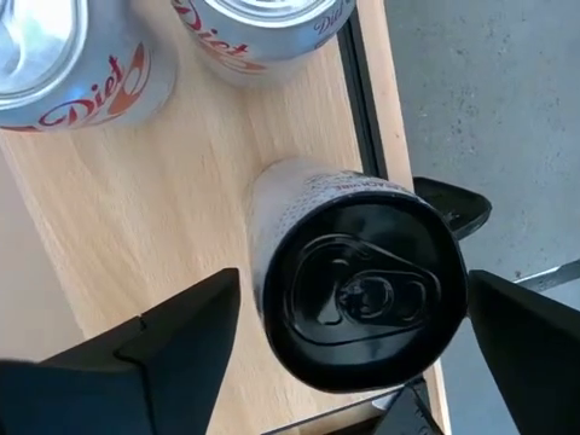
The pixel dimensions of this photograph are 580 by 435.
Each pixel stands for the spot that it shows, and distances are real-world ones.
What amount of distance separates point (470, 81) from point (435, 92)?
12.0 centimetres

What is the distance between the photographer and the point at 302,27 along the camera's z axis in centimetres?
11.6

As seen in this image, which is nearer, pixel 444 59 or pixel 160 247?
pixel 160 247

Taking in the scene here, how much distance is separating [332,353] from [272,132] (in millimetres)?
167

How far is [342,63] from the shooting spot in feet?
0.787

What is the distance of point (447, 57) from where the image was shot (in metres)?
1.117

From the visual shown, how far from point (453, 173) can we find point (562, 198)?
1.441 ft

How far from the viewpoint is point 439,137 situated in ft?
3.820

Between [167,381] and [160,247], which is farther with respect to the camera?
[160,247]

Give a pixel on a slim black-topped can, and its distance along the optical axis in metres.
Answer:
(359, 290), 0.093 metres

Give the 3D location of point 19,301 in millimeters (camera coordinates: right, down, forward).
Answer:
(-189, 59, 285)

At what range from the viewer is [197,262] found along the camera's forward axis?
0.250m

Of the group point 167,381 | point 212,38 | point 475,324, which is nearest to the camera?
point 167,381

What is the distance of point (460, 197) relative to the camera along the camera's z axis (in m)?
0.296

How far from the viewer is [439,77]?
1.125 m

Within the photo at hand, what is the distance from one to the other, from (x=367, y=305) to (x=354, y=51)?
0.195 meters

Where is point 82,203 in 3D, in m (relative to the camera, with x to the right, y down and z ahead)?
(-0.119, -0.008, 0.234)

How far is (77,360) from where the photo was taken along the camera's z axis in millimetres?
61
